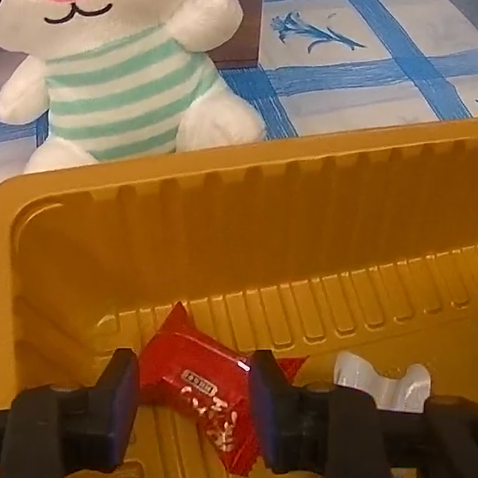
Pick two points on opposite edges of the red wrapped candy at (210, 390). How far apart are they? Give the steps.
Real span: about 2.9 cm
Endpoints: (189, 416), (240, 354)
Apparent span = sqrt((240 - 189)^2 + (416 - 354)^2) = 80 px
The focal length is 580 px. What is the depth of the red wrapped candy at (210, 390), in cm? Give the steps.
Depth = focal length * real span / apparent span = 580 * 2.9 / 80 = 21.0 cm
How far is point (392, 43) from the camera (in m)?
0.380
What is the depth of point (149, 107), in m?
0.248
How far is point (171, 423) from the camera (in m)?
0.218
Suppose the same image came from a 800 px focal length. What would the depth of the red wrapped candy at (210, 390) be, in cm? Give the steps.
Depth = focal length * real span / apparent span = 800 * 2.9 / 80 = 29.0 cm
